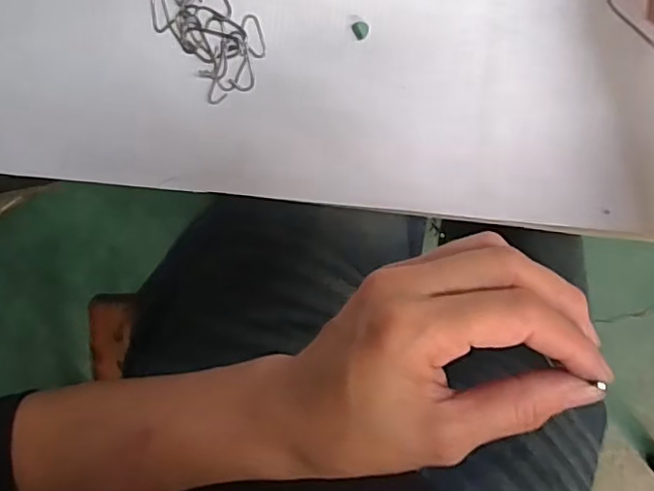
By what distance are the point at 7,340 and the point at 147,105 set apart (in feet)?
3.805

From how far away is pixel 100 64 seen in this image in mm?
317

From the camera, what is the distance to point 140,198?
117.2 cm

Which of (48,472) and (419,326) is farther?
(48,472)

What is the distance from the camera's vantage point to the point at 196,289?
1.414ft

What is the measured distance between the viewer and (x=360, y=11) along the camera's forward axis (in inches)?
12.17

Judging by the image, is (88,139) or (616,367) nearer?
(88,139)

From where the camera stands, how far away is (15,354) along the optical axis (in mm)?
1302

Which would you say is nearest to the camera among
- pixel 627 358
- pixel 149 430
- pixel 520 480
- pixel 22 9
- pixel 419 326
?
pixel 419 326

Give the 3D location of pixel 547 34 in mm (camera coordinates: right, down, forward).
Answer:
(120, -115, 311)

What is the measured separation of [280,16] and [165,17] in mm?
65

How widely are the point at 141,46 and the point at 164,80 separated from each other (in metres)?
0.023

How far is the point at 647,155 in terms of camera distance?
1.081 feet

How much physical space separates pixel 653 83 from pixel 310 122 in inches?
7.37

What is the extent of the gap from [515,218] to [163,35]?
0.732 ft

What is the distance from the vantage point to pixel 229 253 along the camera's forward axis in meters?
0.419

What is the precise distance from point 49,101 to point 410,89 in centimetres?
20.9

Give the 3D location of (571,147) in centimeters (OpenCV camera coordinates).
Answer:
(13.5, -5.6, 32.7)

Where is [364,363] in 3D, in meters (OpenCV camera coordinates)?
(0.012, 0.039, 0.207)

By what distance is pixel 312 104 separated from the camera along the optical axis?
0.321 metres

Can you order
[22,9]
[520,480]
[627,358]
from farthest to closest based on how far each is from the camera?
1. [627,358]
2. [520,480]
3. [22,9]

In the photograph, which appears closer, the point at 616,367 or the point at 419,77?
the point at 419,77

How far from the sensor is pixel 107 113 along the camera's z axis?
323 millimetres
